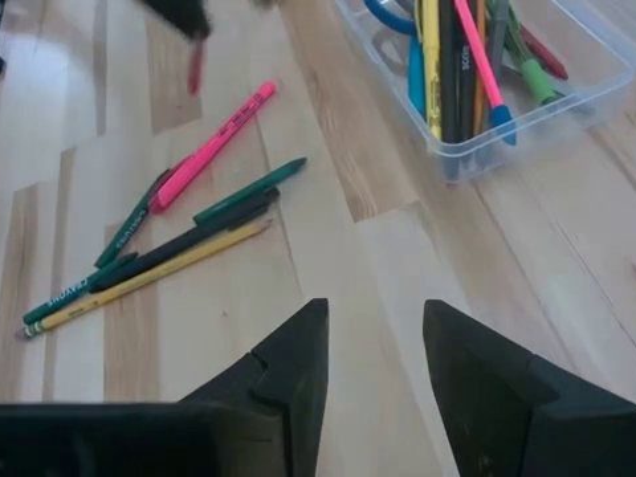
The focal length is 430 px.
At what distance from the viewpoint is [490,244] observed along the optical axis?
244mm

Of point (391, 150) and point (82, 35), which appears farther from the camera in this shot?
point (82, 35)

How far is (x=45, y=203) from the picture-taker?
14.19 inches

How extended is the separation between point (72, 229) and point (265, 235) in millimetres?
162

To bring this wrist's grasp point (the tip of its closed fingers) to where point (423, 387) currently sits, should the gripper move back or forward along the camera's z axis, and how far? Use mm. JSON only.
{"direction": "forward", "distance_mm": 111}

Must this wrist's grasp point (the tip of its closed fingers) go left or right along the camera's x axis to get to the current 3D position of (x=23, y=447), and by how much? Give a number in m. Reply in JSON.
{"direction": "left", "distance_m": 0.040}

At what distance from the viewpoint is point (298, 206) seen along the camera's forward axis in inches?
11.50

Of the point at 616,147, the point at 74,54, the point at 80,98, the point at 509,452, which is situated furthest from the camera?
the point at 74,54

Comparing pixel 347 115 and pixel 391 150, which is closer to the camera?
pixel 391 150

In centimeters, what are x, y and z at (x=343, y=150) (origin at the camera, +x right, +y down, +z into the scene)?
(1.9, -6.2, 30.5)

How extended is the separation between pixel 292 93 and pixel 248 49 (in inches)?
3.07

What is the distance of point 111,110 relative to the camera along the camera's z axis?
0.395m

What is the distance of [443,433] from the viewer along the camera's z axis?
0.207 metres

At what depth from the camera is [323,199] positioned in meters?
0.290

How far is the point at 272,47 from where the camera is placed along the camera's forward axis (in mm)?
378

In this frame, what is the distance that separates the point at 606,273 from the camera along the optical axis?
220 millimetres

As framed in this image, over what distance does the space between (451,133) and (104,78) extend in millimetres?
339

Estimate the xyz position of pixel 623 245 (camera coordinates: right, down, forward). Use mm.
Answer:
(165, 4, 224)

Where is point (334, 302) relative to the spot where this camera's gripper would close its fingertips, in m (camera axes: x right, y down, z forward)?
(-0.005, 0.018, 0.145)

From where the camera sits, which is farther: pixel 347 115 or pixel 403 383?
pixel 347 115

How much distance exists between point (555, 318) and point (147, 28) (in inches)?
17.75

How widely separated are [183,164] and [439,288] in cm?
20.8

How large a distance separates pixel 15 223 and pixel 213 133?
17.9 cm

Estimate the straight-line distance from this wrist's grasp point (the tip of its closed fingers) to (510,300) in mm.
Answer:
149

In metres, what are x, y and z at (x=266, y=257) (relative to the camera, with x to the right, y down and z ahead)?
(-0.032, 0.012, 0.280)

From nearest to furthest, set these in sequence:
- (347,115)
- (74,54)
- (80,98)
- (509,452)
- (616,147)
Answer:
(509,452), (616,147), (347,115), (80,98), (74,54)

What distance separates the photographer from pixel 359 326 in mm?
243
